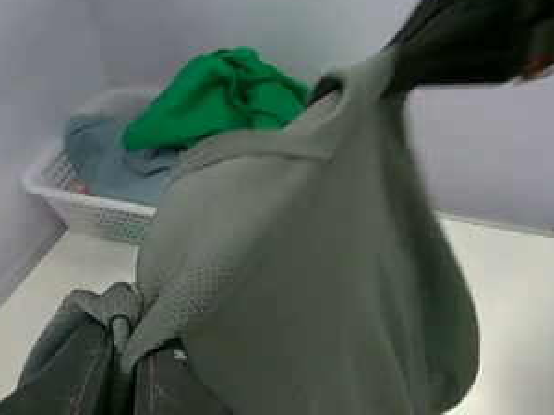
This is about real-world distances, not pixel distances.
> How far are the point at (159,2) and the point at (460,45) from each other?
~653 mm
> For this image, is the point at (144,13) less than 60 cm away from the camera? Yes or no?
No
